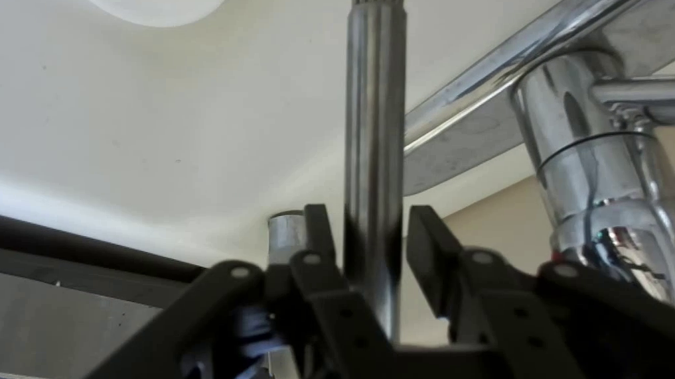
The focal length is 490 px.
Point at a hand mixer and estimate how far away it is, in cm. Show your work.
Position in the image: (375, 137)
Opposite edges: (345, 140), (404, 140)
Apparent span = 404 − 345 = 59 px
Physical span ≈ 1.9 cm
Distance = focal length × physical span ÷ apparent span = 490 × 1.9 ÷ 59 = 15.8 cm
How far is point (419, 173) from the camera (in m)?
0.303
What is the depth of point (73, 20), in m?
0.408
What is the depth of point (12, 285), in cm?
34.4
